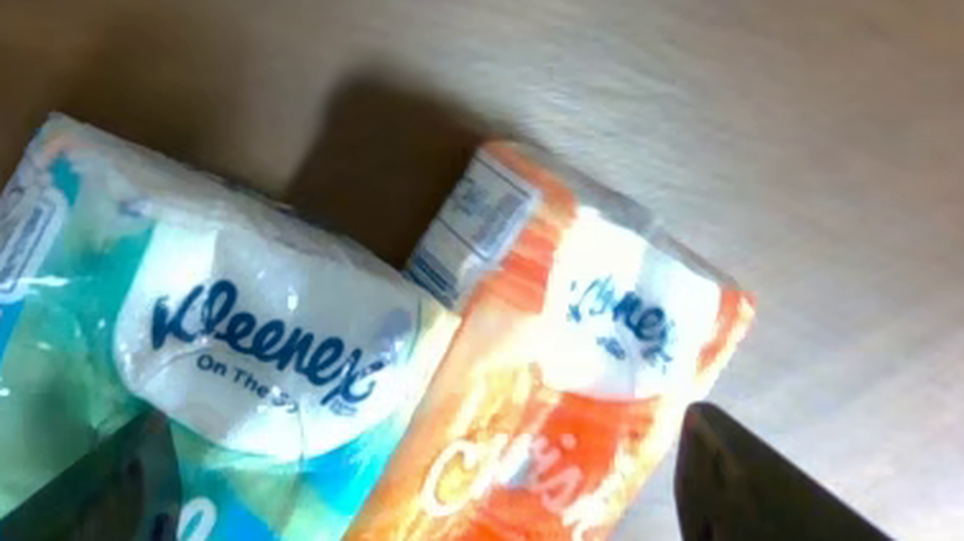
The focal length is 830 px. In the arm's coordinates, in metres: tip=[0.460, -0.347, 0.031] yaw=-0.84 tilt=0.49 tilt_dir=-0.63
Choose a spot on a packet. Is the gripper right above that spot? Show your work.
Packet: pixel (603, 325)
Where the gripper would land: (412, 436)
Gap right in the image ≈ 0.032 m
Gap up in the image ≈ 0.003 m
Image right, in the arm's axes = (cos(yaw), sin(yaw)) = (cos(-0.84), sin(-0.84)) = (0.667, -0.745)
Image up, in the arm's axes = (-sin(yaw), cos(yaw)) = (0.745, 0.667)
Move = gap right * image right + gap up * image up = 0.032 * (0.667, -0.745) + 0.003 * (0.745, 0.667) = (0.024, -0.022) m
New position = tip + move = (0.460, -0.347) + (0.024, -0.022) = (0.484, -0.369) m
Distance to move = sqrt(0.024^2 + (-0.022)^2) = 0.033 m
Lined up (within 0.02 m)? 0.033 >= 0.02, so no
